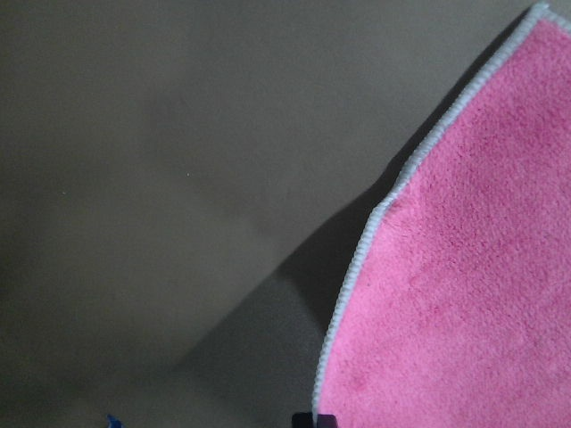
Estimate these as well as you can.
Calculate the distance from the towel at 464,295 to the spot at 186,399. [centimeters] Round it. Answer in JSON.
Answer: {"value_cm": 16}
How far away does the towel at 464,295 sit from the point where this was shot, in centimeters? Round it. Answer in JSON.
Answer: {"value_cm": 21}
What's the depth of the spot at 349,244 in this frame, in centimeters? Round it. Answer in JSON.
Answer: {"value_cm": 22}
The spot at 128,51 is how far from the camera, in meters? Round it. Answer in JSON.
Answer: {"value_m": 0.20}
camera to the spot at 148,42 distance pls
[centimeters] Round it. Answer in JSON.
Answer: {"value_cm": 20}
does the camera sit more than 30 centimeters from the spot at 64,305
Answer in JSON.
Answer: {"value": false}
